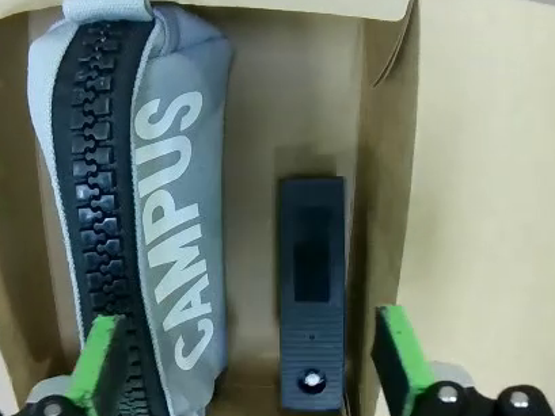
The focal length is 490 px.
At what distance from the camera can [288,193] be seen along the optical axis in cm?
24.1

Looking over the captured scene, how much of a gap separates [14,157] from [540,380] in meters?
0.317

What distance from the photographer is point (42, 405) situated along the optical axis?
9.5 centimetres

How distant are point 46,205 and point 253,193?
122mm

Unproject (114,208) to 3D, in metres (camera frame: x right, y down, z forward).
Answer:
(-0.056, 0.000, 0.164)

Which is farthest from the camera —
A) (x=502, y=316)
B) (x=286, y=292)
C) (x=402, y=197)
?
(x=286, y=292)

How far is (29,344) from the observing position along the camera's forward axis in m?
0.240

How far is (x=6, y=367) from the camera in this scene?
20.7 cm

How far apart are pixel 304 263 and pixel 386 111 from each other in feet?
0.275

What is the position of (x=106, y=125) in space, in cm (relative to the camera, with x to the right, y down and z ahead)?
(-5.7, -2.7, 15.4)

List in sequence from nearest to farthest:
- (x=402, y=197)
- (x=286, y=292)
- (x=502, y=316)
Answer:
(x=402, y=197)
(x=502, y=316)
(x=286, y=292)

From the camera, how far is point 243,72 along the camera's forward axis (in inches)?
9.85

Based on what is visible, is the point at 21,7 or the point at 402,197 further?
the point at 402,197

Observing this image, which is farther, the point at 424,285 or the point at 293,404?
the point at 293,404

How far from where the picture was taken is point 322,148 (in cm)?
26.5

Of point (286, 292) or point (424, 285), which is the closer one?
point (424, 285)

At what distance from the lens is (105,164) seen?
0.157 metres

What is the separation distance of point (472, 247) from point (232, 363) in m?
0.176

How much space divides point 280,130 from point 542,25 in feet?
0.473

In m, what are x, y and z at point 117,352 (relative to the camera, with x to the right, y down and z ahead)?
(-0.044, 0.042, 0.129)

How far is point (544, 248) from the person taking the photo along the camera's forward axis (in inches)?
8.21

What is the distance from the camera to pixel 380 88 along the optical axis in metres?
0.224

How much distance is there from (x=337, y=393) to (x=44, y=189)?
0.204m
